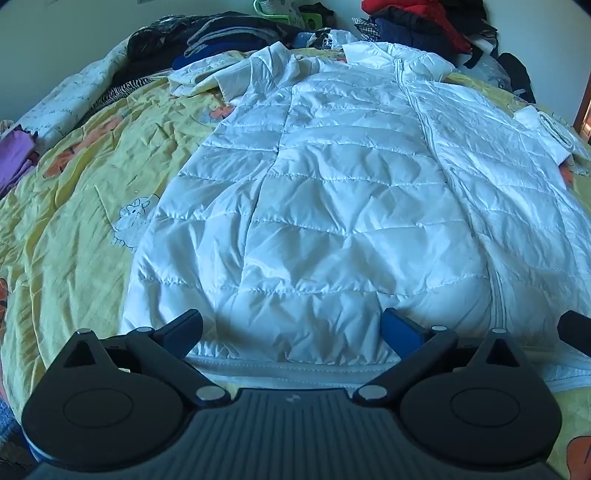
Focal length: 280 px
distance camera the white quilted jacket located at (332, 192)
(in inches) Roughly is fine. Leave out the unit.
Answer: 9
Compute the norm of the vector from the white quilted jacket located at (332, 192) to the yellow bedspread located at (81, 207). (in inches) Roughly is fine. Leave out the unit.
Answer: 10
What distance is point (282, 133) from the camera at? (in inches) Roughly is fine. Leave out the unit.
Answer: 12
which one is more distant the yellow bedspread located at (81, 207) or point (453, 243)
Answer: yellow bedspread located at (81, 207)
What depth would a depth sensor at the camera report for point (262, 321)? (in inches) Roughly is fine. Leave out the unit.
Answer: 6
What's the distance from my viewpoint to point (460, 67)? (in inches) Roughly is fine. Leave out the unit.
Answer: 47
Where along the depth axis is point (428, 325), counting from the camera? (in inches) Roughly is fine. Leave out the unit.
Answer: 5
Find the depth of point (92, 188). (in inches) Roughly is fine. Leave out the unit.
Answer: 10
